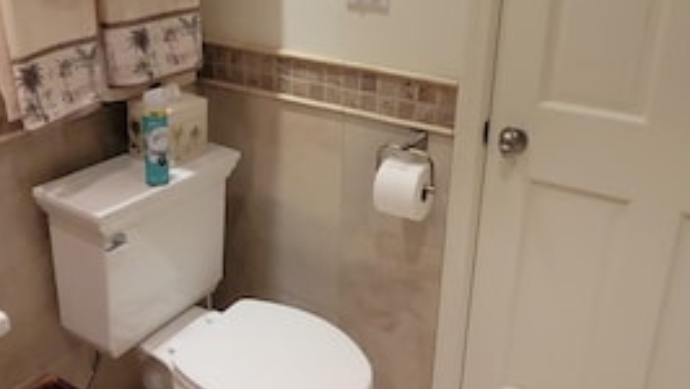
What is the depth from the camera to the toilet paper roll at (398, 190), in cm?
154.7
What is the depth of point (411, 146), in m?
1.582
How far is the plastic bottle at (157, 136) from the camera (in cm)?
153.4
